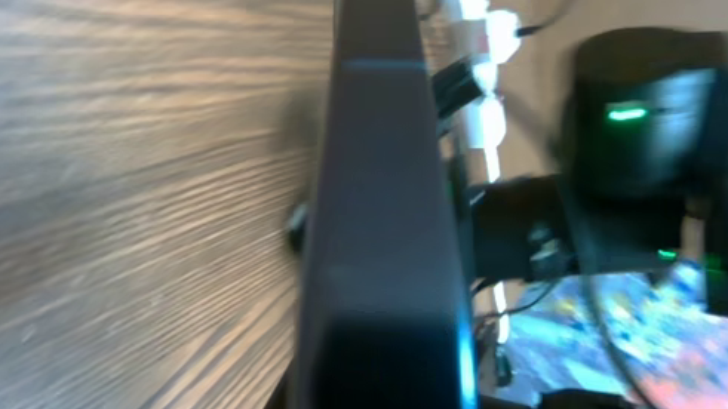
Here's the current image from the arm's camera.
[request] What's the depth to point (119, 177)? Use cm. Answer in a sentence.
[reply] I'd say 20.1 cm.
[request] From the camera, how far is point (630, 217)? Use cm. Tell me briefly.
[reply] Depth: 24.3 cm.
[request] Can you tell how far point (14, 138) is from the camera? Use cm. Tell me briefly.
[reply] Estimated at 16.6 cm.
[request] What depth would a depth sensor at the camera report for point (504, 6)? Use cm. Tell me briefly.
[reply] Somewhere near 68.4 cm.
[request] How far does point (40, 203) lie from the point of view of this shot? Use cm. Tell me briefly.
[reply] Somewhere near 17.5 cm.
[request] Given 20 cm, is point (604, 258) nearer the camera than that?
[reply] Nope.
[request] need distance point (504, 6) to point (119, 177)
Use cm. Answer in a sentence.
[reply] They're about 63.2 cm apart.
[request] Could you estimate how far point (261, 131) is from the camera? Use cm. Answer in a sentence.
[reply] I'd say 27.5 cm.
